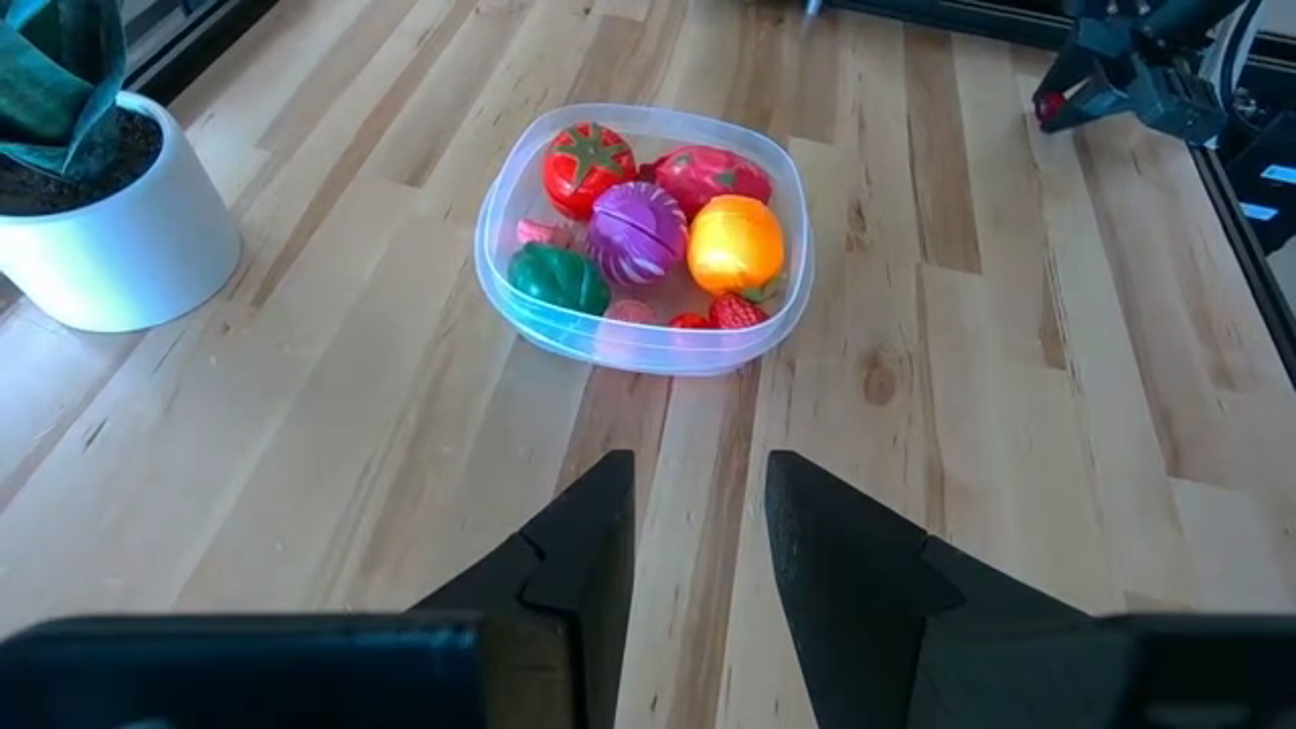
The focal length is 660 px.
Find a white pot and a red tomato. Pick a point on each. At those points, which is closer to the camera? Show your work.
White pot: pixel (102, 223), depth ≈ 27.3 cm
Red tomato: pixel (588, 165), depth ≈ 35.2 cm
Depths: 27.3 < 35.2
Closer to the camera: white pot
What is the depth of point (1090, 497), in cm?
31.8
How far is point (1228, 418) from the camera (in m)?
0.35
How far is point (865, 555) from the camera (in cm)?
7.0
